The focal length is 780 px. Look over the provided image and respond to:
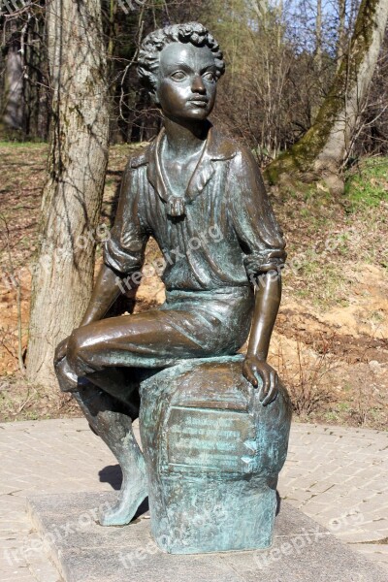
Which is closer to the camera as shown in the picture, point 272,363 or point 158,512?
point 158,512

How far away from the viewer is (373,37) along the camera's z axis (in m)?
12.5

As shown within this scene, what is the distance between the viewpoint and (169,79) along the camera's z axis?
3939 millimetres

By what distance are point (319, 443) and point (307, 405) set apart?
140cm

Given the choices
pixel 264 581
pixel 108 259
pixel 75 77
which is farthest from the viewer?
pixel 75 77

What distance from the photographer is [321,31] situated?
1452 cm

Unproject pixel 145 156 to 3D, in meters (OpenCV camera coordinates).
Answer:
(-0.27, -0.74, 4.26)

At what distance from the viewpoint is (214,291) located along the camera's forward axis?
4094mm

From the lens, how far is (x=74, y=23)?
8.66 meters

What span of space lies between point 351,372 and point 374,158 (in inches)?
236

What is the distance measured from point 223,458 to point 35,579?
1175 millimetres

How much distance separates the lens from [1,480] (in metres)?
5.78

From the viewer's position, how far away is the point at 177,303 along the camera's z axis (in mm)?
4195

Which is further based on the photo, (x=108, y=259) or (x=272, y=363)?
(x=272, y=363)

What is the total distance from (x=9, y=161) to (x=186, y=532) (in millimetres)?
11981

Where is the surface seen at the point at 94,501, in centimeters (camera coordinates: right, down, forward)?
(-61, 129, 475)

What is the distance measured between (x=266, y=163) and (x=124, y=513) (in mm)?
10315

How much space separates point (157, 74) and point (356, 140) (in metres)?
10.4

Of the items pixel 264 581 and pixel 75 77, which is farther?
pixel 75 77

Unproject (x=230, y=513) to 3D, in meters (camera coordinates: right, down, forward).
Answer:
(0.18, 1.12, 3.90)

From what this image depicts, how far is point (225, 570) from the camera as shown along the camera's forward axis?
368 cm

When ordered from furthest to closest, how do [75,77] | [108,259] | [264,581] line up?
[75,77] → [108,259] → [264,581]

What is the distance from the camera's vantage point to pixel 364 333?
10031 mm
